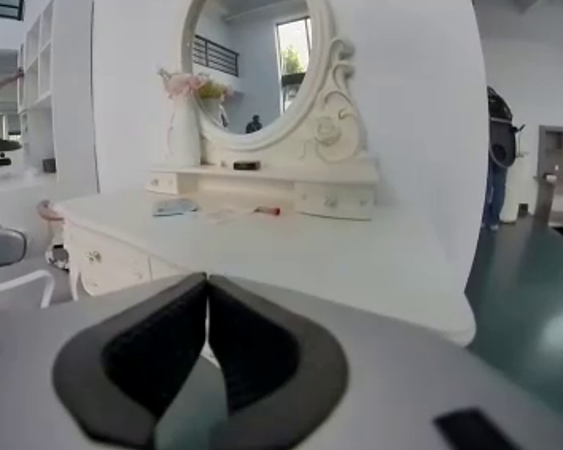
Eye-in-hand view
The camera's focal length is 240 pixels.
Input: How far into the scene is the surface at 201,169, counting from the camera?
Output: 64.7 cm
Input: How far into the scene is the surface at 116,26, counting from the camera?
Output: 69.7 cm
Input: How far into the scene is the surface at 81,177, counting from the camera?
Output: 101.3 cm
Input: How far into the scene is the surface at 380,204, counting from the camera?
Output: 61.2 cm
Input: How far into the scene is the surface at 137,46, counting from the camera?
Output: 69.4 cm
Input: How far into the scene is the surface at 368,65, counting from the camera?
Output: 50.3 cm
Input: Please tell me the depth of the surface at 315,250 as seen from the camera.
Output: 40.7 cm
